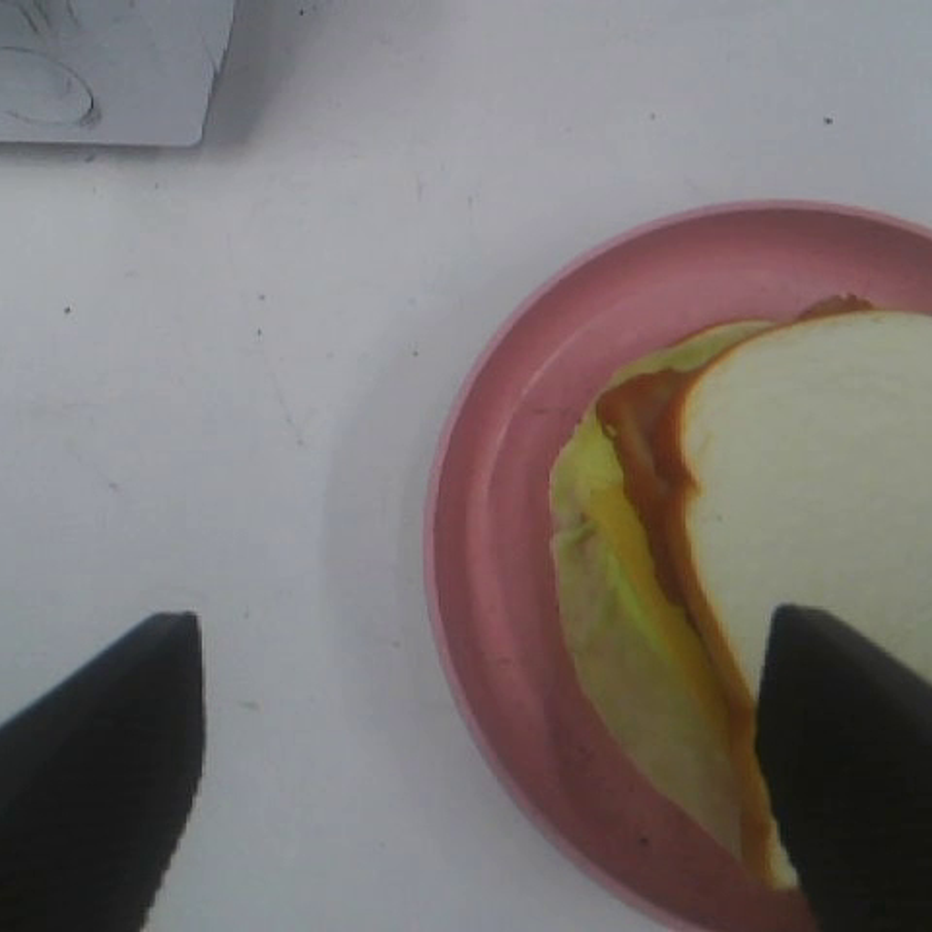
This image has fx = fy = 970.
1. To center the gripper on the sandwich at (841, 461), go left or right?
right
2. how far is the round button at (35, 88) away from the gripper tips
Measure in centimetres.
26.9
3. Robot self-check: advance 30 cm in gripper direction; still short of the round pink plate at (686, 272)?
No.
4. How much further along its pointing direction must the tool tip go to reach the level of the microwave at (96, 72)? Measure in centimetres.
21.8
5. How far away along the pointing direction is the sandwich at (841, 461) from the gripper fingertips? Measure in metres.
0.130
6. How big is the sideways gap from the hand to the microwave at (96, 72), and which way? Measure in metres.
left 0.112
